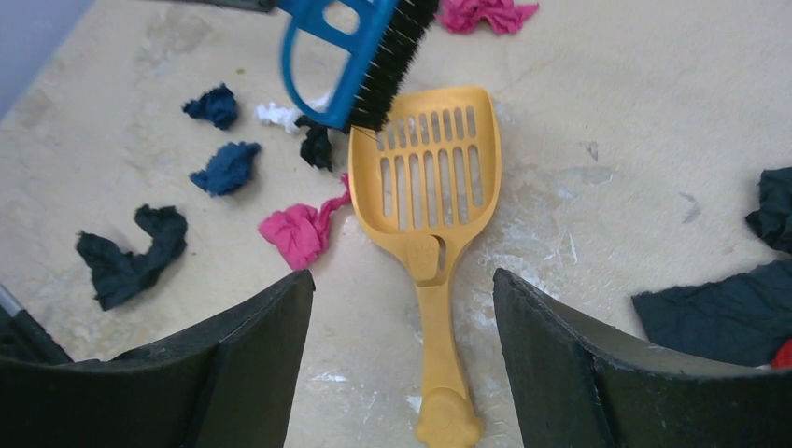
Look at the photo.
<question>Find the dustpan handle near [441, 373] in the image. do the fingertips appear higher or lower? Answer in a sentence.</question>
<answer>The fingertips are higher in the image.</answer>
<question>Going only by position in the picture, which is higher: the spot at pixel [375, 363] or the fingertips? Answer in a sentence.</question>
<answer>The fingertips are higher in the picture.</answer>
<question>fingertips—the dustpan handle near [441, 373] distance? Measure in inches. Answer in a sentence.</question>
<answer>The dustpan handle near [441, 373] is located 4.7 inches from the end effector's fingertips.</answer>
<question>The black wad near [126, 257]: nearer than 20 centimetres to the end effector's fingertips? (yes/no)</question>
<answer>No</answer>
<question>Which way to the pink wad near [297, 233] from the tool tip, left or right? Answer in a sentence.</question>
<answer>With respect to the fingers, the pink wad near [297, 233] is located on the left.</answer>
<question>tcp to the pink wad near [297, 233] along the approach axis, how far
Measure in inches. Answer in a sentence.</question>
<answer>Along where the gripper points, the separation between its tips and the pink wad near [297, 233] is 4.8 inches.</answer>
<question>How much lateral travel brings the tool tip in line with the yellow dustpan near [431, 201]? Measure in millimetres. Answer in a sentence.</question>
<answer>The left/right displacement of the yellow dustpan near [431, 201] relative to the tool tip is 23 millimetres to the right.</answer>
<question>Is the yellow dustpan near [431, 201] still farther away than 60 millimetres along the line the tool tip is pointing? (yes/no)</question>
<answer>Yes</answer>
